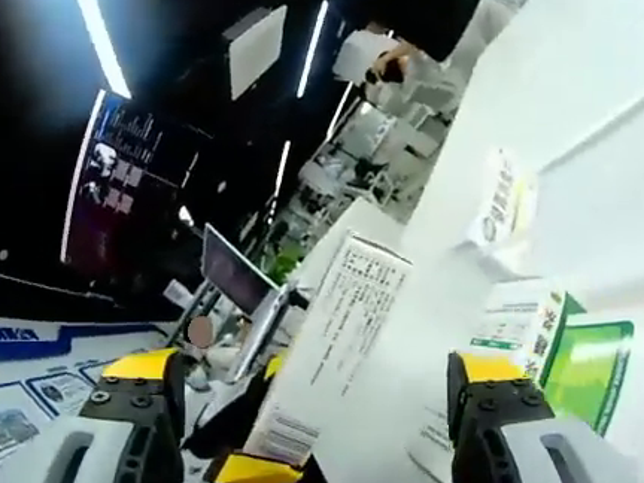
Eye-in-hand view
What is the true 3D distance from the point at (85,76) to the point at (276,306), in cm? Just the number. 213.8
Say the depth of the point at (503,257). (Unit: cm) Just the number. 22.5
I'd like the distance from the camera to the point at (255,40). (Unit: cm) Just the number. 276.9
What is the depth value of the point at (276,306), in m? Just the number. 0.707
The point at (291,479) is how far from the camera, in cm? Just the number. 11.6
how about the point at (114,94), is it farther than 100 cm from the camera No
